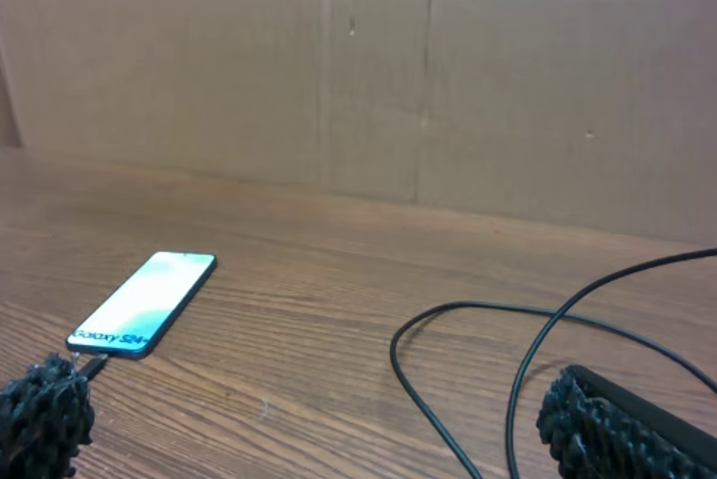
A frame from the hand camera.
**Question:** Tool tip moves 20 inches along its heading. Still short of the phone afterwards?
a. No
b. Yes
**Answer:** a

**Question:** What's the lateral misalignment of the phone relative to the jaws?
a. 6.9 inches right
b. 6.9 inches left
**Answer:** b

